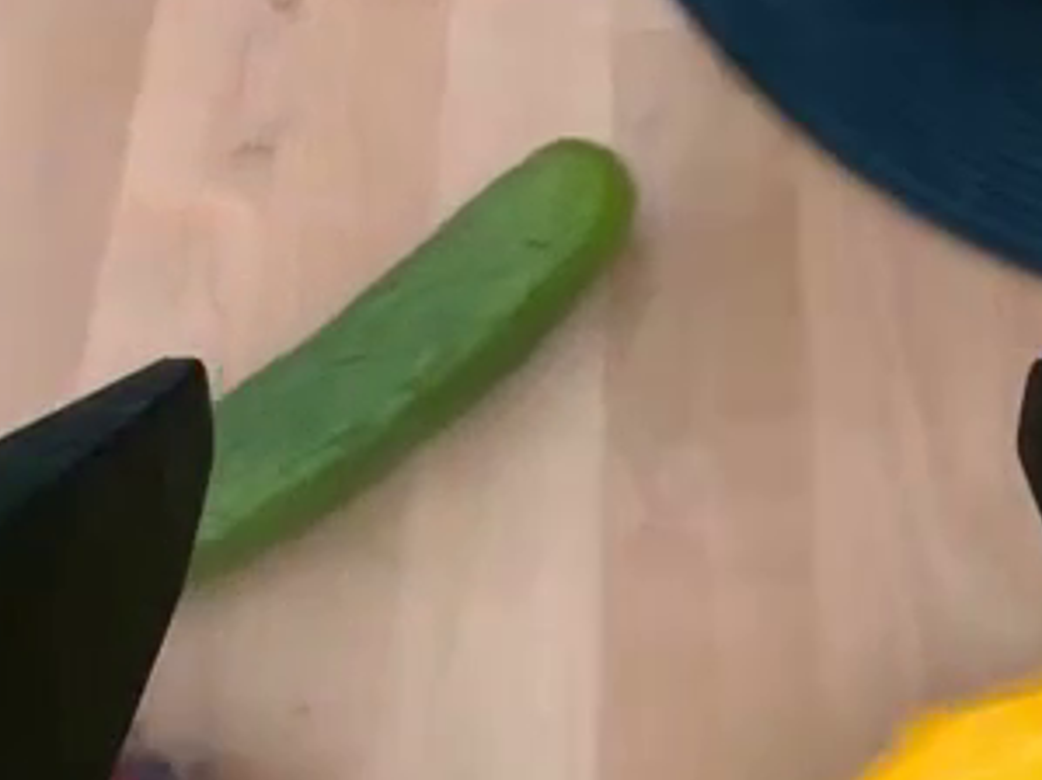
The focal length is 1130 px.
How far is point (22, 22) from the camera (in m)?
0.355
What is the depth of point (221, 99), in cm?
32.8
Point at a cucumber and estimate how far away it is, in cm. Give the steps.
Pixel: (444, 325)
Endpoints: (353, 302), (447, 419)
Size in pixels = √((447 - 353)² + (419 - 302)²) = 150 px
Real size ≈ 3.4 cm
Distance = focal length × real size / size in pixels = 1130 × 3.4 / 150 = 25.6 cm
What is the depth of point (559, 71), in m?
0.310
